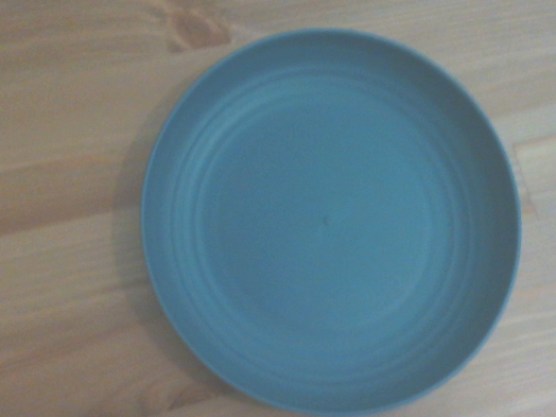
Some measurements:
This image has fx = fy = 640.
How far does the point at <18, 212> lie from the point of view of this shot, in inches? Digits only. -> 13.3
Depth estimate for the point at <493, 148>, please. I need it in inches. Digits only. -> 13.7
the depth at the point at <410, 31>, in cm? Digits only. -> 38.9
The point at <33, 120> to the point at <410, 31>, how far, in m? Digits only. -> 0.223
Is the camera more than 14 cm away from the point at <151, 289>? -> Yes
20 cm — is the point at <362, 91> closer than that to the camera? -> No
